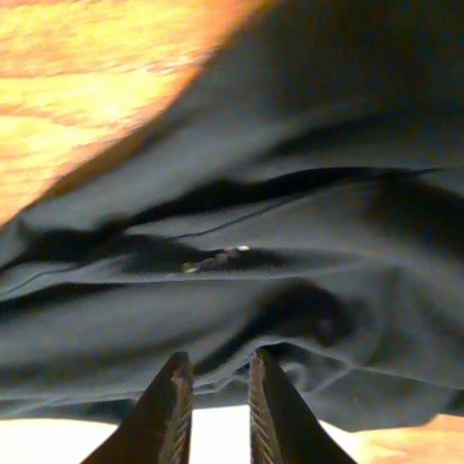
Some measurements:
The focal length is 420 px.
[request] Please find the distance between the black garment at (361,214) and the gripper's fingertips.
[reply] 9.1 cm
